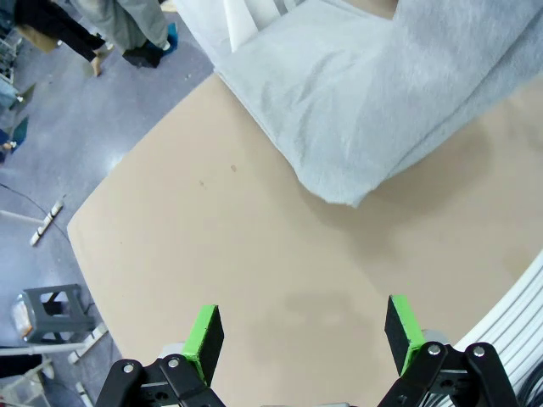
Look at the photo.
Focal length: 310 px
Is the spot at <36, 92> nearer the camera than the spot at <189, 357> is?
nope
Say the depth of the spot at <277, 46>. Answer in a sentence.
The spot at <277, 46> appears at a camera distance of 0.494 meters.
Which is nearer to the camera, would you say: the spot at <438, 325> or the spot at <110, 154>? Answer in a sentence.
Of the spot at <438, 325> and the spot at <110, 154>, the one in front from the camera's view is the spot at <438, 325>.
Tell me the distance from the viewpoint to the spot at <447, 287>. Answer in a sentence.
Along the camera's viewing axis, the spot at <447, 287> is 0.344 meters out.
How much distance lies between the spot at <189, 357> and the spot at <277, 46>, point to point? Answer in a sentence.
The distance of the spot at <189, 357> from the spot at <277, 46> is about 0.522 meters.
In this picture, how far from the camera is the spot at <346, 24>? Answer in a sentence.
In camera coordinates, the spot at <346, 24> has a depth of 0.465 meters.
